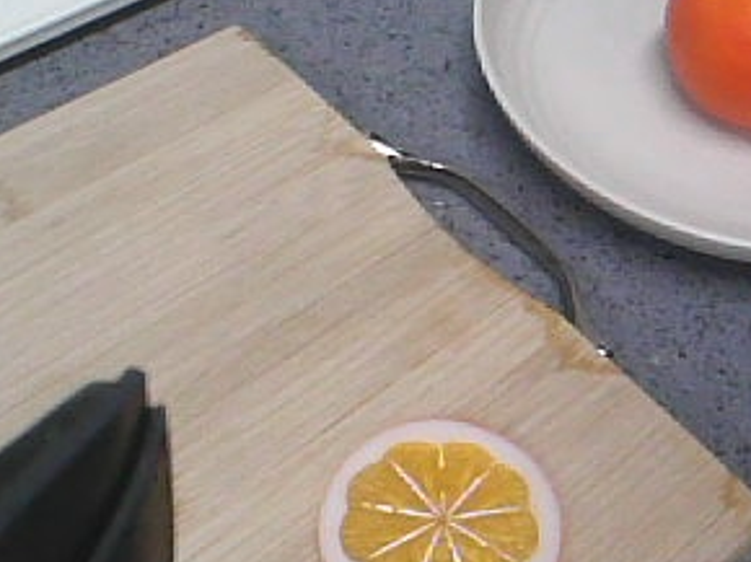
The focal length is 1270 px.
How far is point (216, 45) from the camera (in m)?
0.428
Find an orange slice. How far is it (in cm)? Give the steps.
Position in the image: (441, 511)
Endpoints: (319, 530), (560, 530)
Span in pixels = 560 - 319 = 241 px
True span ≈ 5.8 cm
Distance = focal length * true span / span in pixels = 1270 * 5.8 / 241 = 30.6 cm
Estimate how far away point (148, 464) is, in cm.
11.1
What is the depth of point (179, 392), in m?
0.335
